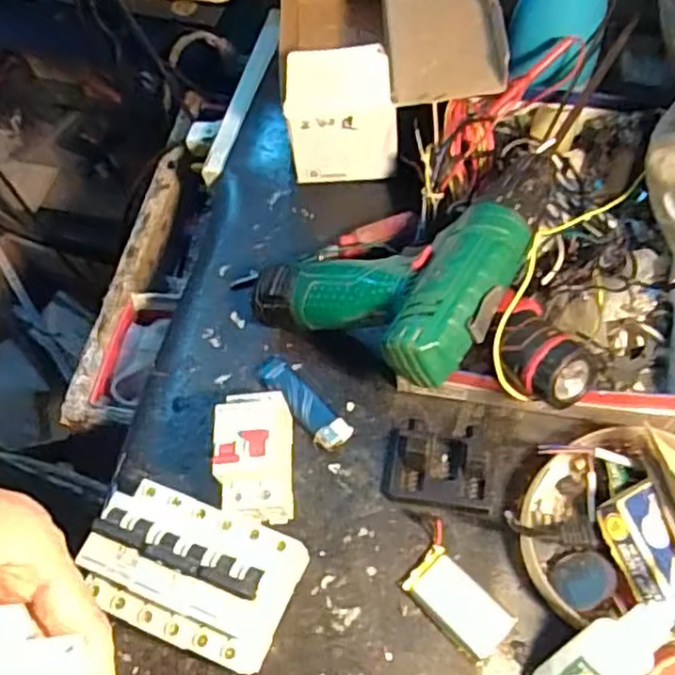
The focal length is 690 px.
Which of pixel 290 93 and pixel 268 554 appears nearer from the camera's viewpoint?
pixel 268 554

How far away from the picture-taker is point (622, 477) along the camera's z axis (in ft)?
1.390

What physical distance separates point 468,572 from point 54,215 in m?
1.062

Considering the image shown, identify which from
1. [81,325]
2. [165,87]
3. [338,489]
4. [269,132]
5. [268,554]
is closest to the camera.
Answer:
[268,554]

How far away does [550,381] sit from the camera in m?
0.392

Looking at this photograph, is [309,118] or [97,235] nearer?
[309,118]

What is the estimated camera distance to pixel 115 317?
0.638 meters

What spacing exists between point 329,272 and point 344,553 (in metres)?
0.188

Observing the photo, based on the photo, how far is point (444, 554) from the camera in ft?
1.411

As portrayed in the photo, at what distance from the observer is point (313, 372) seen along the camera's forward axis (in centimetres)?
51.1

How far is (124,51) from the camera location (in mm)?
780

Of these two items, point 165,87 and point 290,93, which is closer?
point 290,93

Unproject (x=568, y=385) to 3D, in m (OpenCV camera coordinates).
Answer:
(0.136, 0.029, 0.394)

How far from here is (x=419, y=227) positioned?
1.664 ft

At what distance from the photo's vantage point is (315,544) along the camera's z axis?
44.8 centimetres

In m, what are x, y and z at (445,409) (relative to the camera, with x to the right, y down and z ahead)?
(0.078, 0.052, 0.485)

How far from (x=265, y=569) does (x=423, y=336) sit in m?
0.157

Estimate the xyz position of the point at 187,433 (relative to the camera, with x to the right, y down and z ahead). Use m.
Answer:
(-0.106, 0.070, 0.502)

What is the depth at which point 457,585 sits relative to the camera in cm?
42.3

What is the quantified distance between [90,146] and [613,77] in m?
0.869

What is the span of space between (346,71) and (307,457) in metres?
0.275

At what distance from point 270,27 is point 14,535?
1.935 ft

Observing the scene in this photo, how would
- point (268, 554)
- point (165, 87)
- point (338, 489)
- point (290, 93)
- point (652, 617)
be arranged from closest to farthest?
point (652, 617), point (268, 554), point (338, 489), point (290, 93), point (165, 87)
